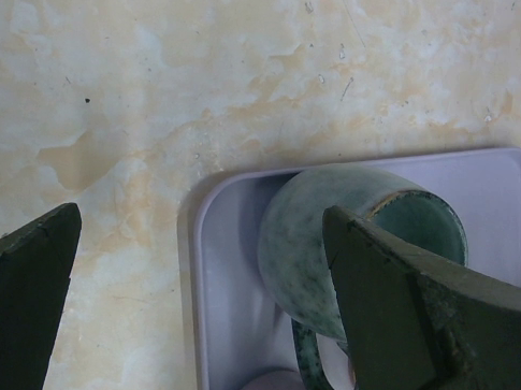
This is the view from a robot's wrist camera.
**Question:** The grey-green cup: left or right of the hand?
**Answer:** right

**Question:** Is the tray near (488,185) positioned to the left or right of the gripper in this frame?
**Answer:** right

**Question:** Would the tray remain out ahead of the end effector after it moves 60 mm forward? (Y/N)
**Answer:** Y

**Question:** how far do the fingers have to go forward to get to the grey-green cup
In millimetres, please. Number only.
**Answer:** 16

